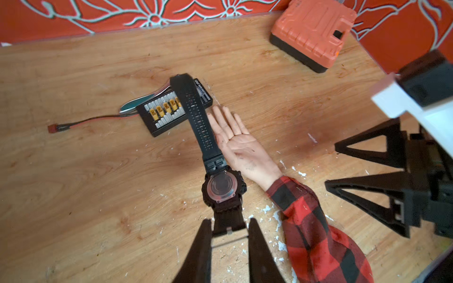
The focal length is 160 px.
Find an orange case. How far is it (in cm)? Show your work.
Pixel: (305, 27)
Opposite edges: (283, 12), (342, 44)
Span in pixels = √((342 - 283)² + (44 - 12)²) = 67 px
Physical span ≈ 18.2 cm
Distance = focal length × physical span / span in pixels = 160 × 18.2 / 67 = 43.5 cm
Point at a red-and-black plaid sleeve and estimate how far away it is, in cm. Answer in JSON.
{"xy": [328, 258], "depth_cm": 22.6}
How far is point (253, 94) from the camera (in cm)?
39.6
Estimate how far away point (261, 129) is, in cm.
36.2
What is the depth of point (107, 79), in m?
0.353
